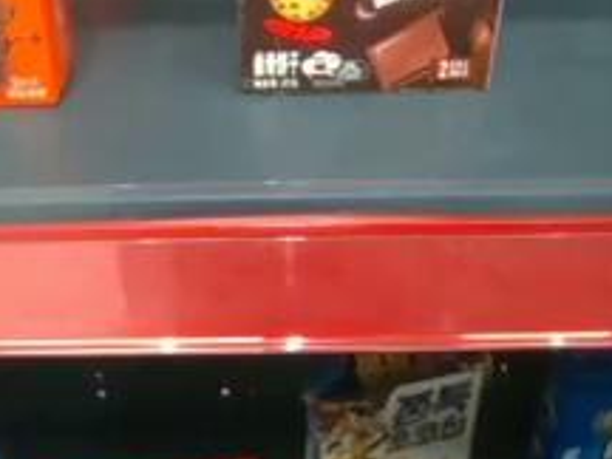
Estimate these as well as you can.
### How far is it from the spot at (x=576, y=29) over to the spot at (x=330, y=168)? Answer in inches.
I get 6.3 in.

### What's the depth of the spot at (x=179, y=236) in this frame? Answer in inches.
About 10.8 in from the camera.

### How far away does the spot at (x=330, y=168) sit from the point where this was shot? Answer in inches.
I'd say 11.9 in.

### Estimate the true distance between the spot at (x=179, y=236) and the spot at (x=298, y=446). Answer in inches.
About 15.6 in apart.

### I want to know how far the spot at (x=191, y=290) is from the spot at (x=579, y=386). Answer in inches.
That's roughly 15.2 in.

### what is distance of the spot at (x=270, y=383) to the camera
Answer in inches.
The spot at (x=270, y=383) sits about 25.3 in away.

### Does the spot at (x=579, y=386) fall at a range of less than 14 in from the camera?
No

